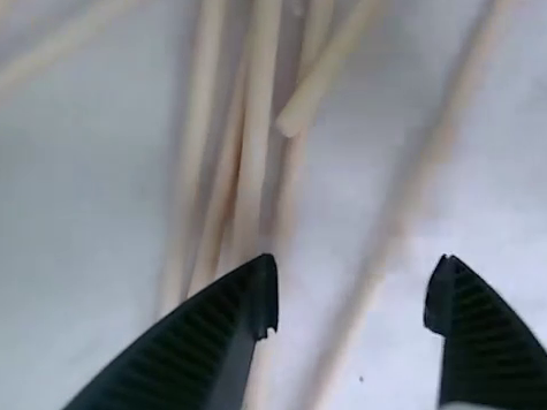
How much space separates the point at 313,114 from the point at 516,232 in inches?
2.67

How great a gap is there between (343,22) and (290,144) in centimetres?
3.4

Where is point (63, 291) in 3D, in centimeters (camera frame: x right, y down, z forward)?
(-5.4, 2.2, 13.9)

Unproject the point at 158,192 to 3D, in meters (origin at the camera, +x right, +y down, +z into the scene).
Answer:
(-0.029, -0.003, 0.135)

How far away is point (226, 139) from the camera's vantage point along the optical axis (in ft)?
0.438

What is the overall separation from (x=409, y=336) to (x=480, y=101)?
0.069m

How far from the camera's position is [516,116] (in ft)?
0.454

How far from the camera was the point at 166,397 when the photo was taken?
8.8 cm

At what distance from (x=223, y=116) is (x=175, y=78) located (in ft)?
0.048

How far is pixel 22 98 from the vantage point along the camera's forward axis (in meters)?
0.128

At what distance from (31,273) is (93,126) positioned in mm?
41

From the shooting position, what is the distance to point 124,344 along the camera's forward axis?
143 mm

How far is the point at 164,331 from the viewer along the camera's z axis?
10.4 cm

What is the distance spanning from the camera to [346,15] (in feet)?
0.429

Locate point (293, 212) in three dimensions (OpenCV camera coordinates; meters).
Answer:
(0.005, 0.002, 0.139)

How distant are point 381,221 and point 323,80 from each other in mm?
41

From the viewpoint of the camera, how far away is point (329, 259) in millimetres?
142

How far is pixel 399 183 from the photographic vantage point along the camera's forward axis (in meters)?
0.140
